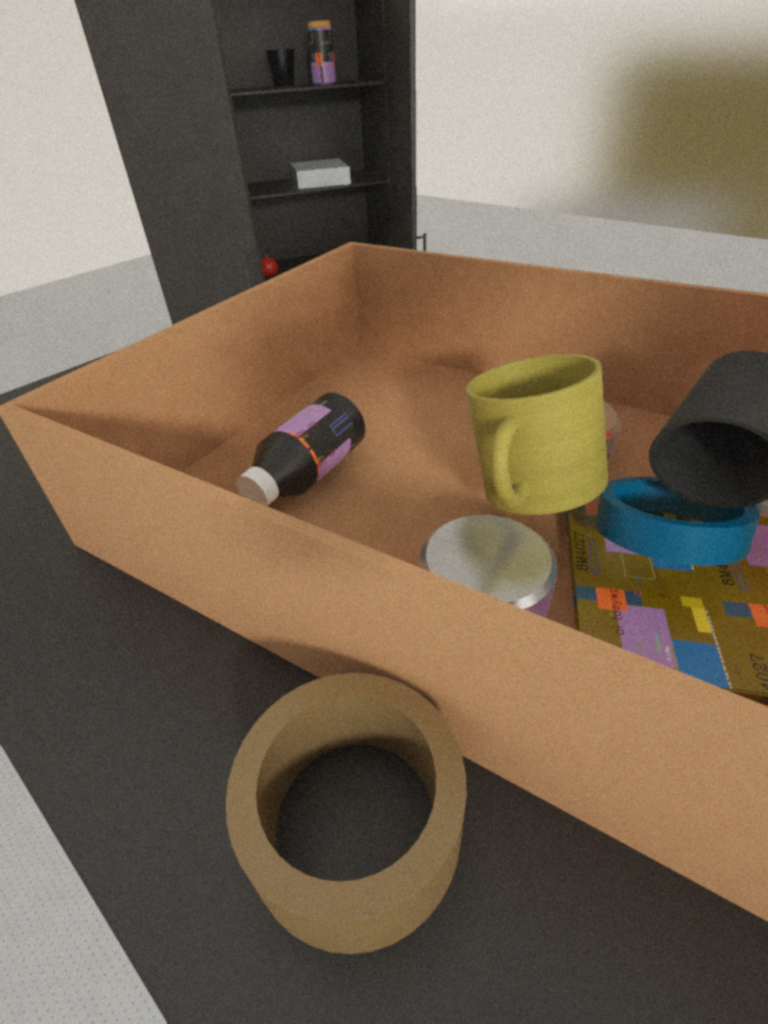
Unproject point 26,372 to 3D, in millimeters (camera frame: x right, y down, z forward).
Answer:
(-1801, -703, 2752)

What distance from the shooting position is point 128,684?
32.6cm

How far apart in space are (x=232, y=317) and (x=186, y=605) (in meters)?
0.26

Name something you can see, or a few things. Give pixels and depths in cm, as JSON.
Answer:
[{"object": "bottle", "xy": [303, 449], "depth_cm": 42.1}, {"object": "mug", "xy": [543, 434], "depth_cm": 33.2}]

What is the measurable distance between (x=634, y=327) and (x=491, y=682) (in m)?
0.39

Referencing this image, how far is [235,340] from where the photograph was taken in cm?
48.9

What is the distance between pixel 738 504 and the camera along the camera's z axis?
0.34 m

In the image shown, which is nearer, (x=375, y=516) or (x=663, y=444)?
(x=663, y=444)

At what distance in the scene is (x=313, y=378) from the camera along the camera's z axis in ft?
1.98

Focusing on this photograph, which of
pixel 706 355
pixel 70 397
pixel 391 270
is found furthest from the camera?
pixel 391 270

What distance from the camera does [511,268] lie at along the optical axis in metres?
0.52

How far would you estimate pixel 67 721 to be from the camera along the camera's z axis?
12.17 inches

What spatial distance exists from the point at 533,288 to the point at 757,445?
25.6 cm

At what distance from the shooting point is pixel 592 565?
14.32 inches

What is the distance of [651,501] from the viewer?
1.295 ft

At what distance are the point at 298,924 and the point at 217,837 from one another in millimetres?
72

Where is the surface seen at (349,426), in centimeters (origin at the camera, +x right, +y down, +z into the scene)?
(-2.9, -7.2, 45.7)

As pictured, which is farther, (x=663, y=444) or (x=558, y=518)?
(x=558, y=518)
